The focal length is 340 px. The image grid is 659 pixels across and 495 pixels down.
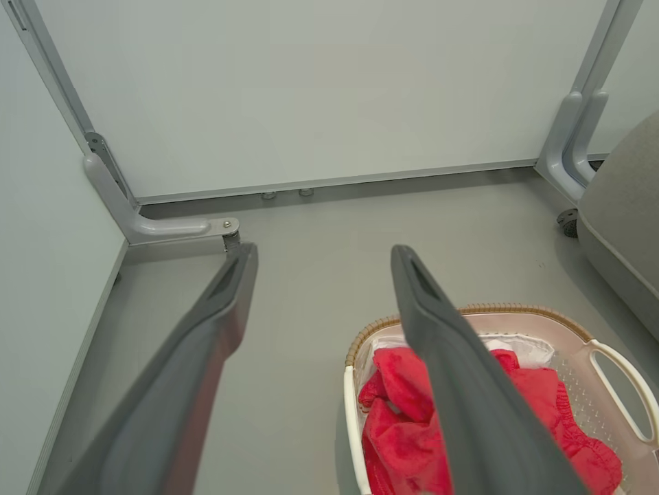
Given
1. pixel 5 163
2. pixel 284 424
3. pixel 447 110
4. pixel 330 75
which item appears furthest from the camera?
pixel 447 110

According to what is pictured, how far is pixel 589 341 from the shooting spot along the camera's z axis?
0.388m

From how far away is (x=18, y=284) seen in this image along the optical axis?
0.350 metres

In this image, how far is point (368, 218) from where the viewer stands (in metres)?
0.761

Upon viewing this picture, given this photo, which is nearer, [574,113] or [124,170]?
[124,170]

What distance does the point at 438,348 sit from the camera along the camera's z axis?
0.076 meters

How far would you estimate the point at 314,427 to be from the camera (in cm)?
46.5

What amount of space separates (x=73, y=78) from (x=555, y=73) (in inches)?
34.40

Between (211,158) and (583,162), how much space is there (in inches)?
32.55

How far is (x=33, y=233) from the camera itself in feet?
1.246

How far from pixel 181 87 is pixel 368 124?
350 mm

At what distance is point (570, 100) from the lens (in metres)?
0.685

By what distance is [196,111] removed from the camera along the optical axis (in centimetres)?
58.5

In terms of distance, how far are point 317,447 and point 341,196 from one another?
540mm

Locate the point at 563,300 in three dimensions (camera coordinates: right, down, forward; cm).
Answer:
(41.4, 9.3, 60.8)

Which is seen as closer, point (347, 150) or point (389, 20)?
point (389, 20)

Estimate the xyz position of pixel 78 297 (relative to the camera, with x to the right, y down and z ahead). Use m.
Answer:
(-0.352, 0.070, 0.453)

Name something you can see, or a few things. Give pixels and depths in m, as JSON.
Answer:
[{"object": "basket", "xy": [513, 310], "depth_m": 0.425}, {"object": "jerseys", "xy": [395, 386], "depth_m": 0.335}]
